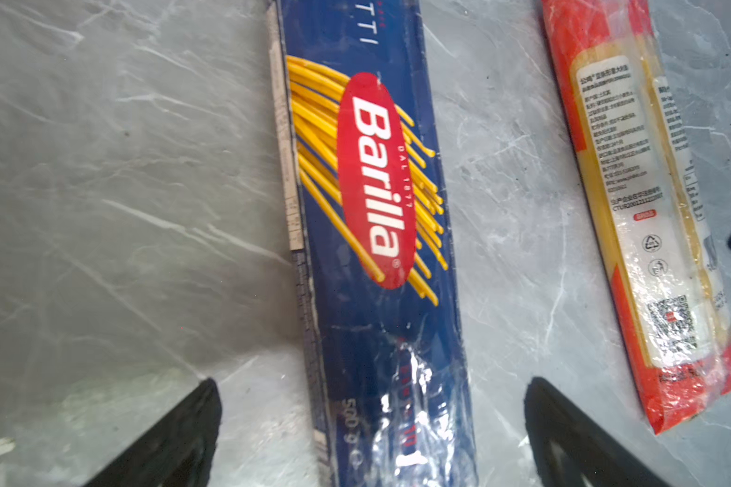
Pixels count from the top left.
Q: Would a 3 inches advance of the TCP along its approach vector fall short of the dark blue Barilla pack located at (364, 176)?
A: No.
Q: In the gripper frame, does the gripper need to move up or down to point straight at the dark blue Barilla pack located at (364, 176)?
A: Up.
